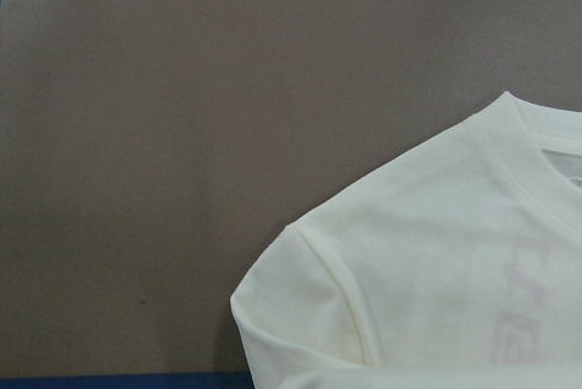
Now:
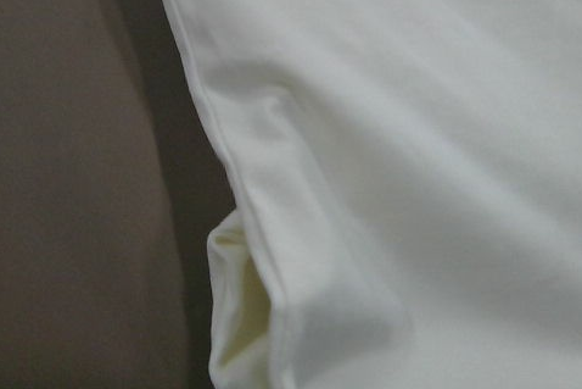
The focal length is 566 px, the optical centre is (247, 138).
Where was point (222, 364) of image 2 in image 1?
out of view
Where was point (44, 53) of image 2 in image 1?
out of view
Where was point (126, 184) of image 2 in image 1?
out of view
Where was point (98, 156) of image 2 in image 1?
out of view
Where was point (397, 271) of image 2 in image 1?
out of view
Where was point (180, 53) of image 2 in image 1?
out of view
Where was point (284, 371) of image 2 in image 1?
out of view
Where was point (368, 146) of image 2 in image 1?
out of view
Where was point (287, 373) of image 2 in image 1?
out of view
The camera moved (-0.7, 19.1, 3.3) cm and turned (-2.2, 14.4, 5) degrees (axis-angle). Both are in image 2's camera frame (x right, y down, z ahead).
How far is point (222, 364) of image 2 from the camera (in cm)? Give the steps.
Same point in image 1: out of view, so can't triangulate
Depth ~ 15.3 cm
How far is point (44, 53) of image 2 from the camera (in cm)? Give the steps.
Same point in image 1: out of view, so can't triangulate
Depth ~ 19.8 cm
